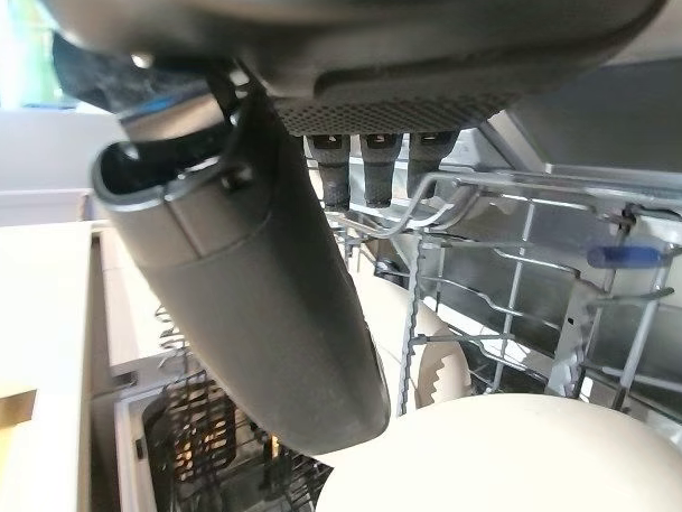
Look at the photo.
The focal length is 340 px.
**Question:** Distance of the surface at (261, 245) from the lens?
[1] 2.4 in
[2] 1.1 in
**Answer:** 1

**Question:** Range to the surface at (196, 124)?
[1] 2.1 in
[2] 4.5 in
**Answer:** 1

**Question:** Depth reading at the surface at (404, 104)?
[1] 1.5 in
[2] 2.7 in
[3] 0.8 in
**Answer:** 2

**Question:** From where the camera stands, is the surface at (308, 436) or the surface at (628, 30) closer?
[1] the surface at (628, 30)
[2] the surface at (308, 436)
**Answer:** 1

